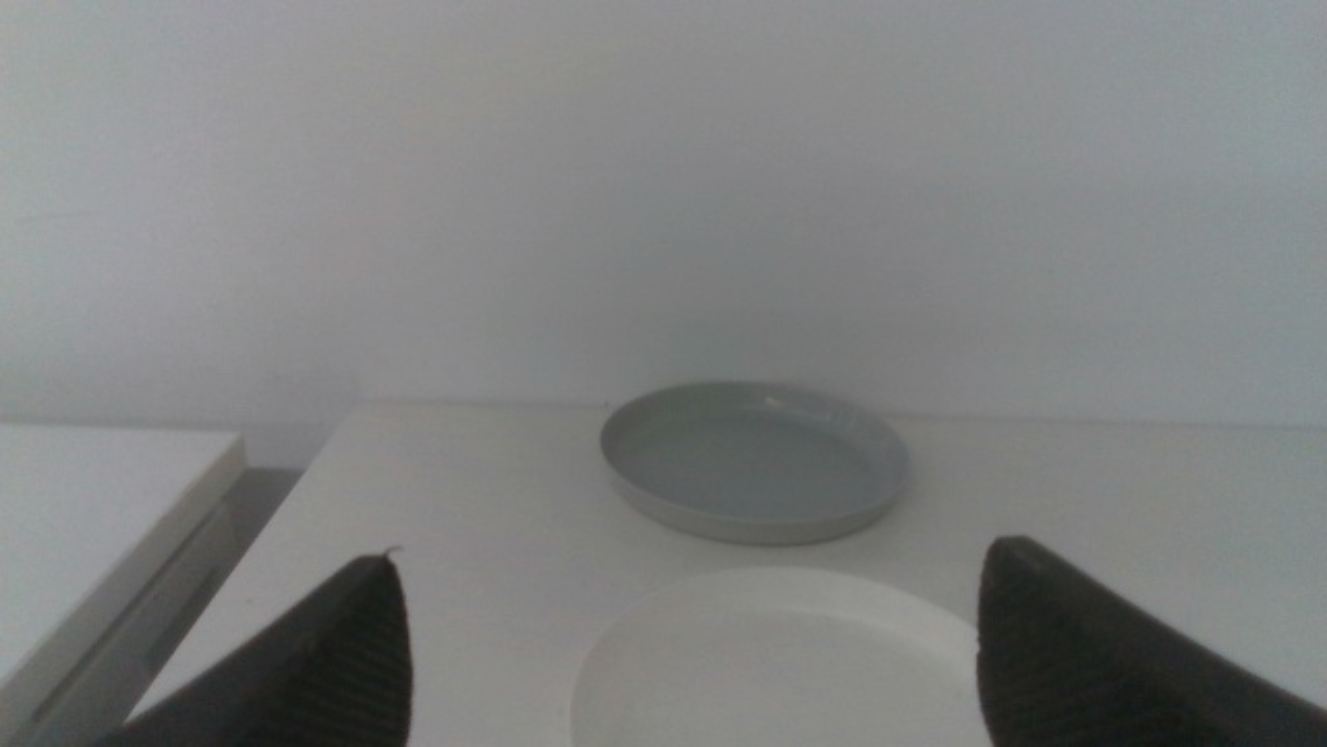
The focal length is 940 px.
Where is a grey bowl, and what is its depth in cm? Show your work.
Pixel: (749, 463)
Edges: (608, 463), (907, 463)
Apparent span = 907 - 608 = 299 px
True span ≈ 17.9 cm
Distance = focal length × true span / apparent span = 940 × 17.9 / 299 = 56.3 cm
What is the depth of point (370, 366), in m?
0.647
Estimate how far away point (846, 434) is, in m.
0.611
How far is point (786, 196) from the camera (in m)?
0.596
